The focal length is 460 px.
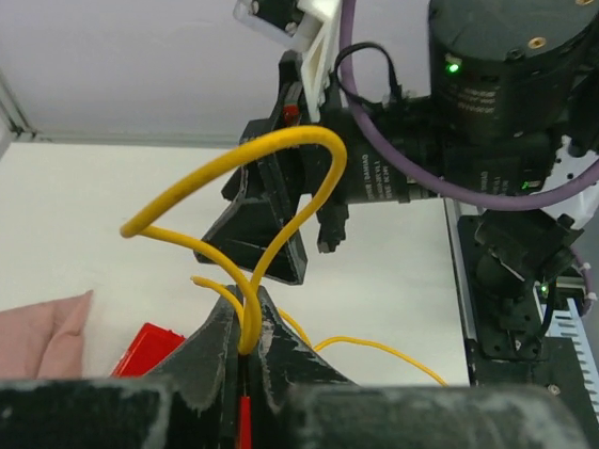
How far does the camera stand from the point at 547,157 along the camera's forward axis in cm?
22.9

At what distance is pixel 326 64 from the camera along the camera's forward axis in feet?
0.790

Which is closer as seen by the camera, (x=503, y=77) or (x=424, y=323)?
(x=503, y=77)

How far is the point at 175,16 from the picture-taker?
647 millimetres

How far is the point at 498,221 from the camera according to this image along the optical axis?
486 mm

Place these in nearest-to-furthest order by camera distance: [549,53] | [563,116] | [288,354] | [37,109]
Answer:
1. [288,354]
2. [549,53]
3. [563,116]
4. [37,109]

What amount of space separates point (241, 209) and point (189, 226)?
39.6 centimetres

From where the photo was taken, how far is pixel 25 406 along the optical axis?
0.099ft

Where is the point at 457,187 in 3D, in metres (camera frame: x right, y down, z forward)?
(0.076, -0.018, 0.233)

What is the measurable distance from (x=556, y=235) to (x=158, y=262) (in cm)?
45.3

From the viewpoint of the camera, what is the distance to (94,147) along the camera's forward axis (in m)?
0.736

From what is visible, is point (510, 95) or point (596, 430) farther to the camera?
point (596, 430)

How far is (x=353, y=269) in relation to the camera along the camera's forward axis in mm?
598

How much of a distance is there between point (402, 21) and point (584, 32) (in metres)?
0.531

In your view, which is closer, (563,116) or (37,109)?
(563,116)

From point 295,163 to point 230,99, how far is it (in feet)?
1.804

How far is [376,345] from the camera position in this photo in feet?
1.751

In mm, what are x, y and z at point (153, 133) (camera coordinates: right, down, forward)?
(-257, -159, 790)

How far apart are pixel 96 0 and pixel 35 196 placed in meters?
0.301

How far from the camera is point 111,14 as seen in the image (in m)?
0.646

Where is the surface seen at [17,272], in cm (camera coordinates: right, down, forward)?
(-38.2, 6.5, 58.5)

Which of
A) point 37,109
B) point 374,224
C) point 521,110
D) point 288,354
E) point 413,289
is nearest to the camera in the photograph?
point 288,354

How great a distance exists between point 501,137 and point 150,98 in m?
0.666
